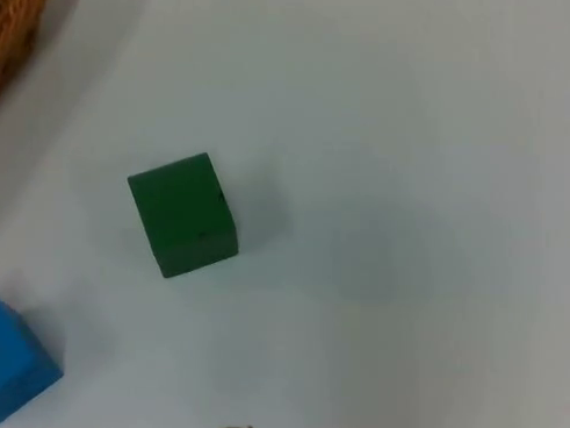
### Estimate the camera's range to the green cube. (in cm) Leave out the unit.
39.8

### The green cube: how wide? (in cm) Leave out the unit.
4.7

